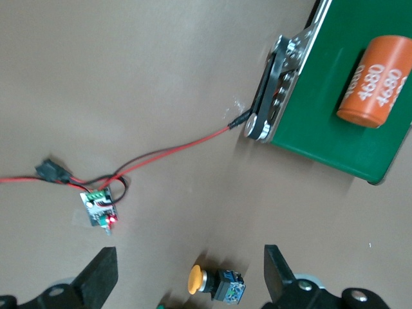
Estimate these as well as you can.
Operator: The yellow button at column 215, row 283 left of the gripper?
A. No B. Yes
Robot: A.
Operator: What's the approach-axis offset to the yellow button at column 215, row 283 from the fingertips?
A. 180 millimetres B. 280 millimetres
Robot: A.
